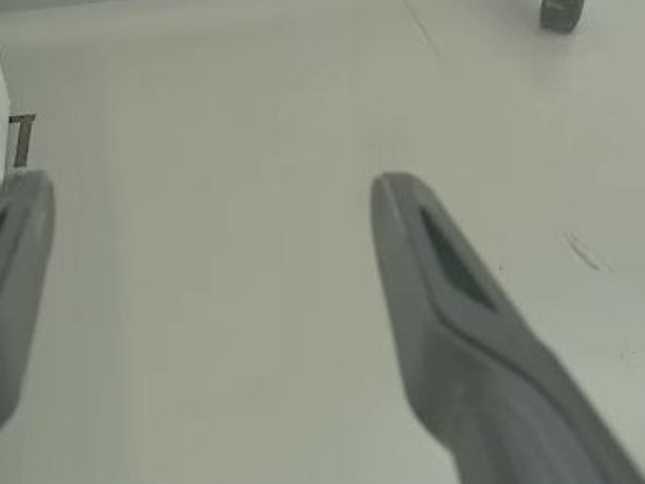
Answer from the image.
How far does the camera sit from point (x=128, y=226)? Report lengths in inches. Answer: 28.2 in
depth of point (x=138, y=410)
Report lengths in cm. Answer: 57.4 cm
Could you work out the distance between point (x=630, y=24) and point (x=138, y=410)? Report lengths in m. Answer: 0.721 m
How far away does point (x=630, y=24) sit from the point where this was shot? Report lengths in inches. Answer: 38.3 in
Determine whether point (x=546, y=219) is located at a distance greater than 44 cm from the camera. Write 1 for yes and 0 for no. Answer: 1
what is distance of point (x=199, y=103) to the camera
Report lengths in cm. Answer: 86.0 cm
